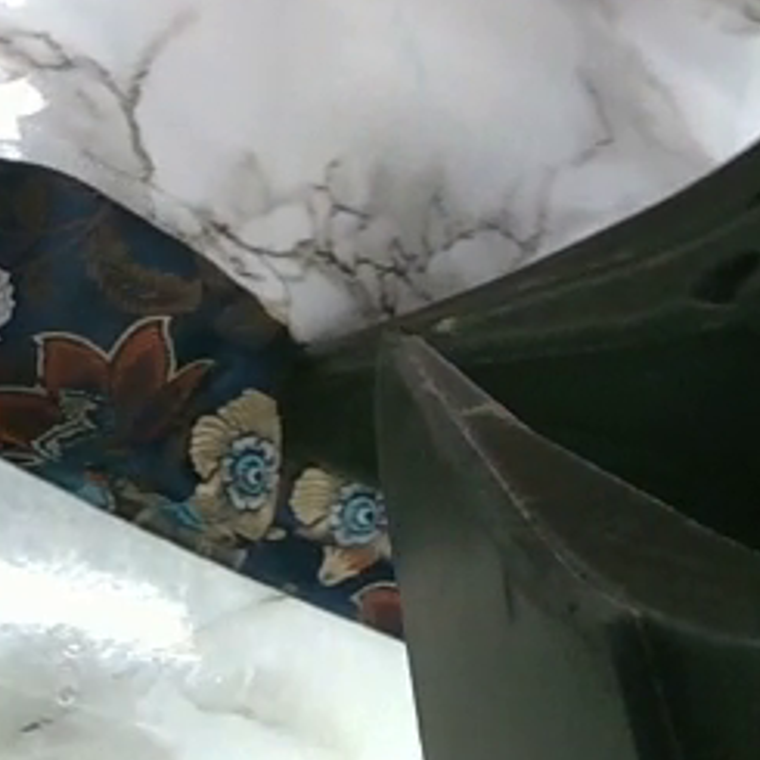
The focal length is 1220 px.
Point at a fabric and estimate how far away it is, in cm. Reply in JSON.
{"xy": [122, 370], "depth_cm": 17.9}
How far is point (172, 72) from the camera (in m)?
0.19
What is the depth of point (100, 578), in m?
0.20
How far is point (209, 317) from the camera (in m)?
0.19
